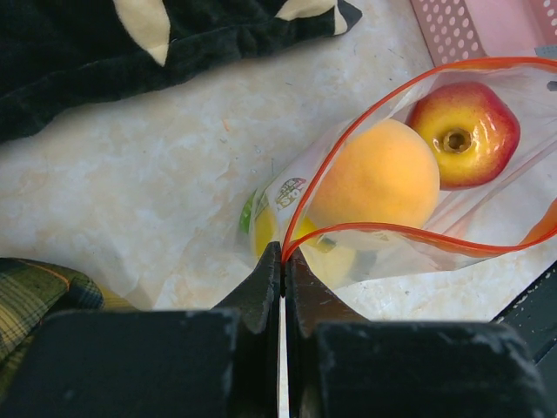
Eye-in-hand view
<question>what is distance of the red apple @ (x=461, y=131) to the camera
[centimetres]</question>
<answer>21.8 centimetres</answer>
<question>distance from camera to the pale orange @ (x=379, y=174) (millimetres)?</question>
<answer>175 millimetres</answer>
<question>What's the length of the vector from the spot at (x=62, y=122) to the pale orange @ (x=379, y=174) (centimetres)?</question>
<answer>33.1 centimetres</answer>
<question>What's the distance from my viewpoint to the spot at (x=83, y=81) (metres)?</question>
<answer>0.285 metres</answer>
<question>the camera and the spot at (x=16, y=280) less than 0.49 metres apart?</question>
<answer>Yes</answer>
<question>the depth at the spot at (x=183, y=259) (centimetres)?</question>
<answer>34.3 centimetres</answer>
